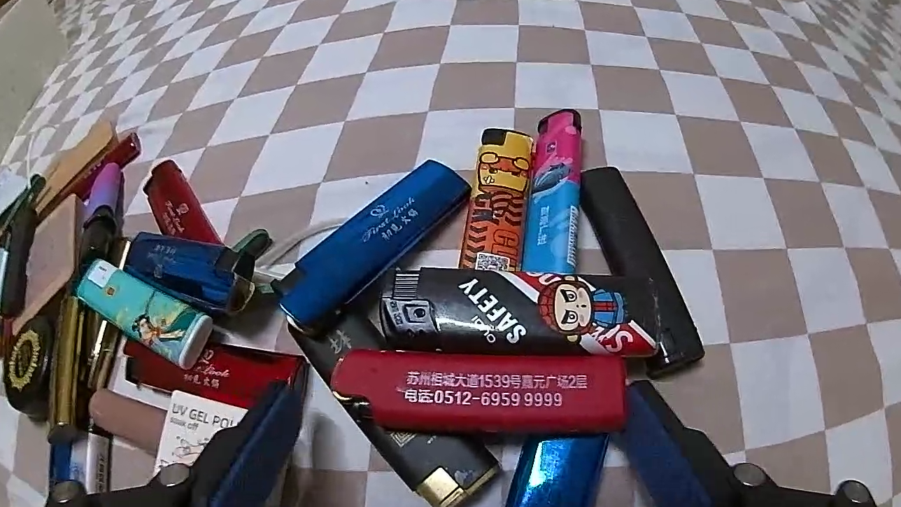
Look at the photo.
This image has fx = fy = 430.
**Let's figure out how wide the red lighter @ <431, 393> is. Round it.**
Roughly 2 cm.

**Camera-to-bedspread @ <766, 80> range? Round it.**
Looks like 20 cm.

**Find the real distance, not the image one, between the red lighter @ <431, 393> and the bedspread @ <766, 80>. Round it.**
About 26 cm apart.

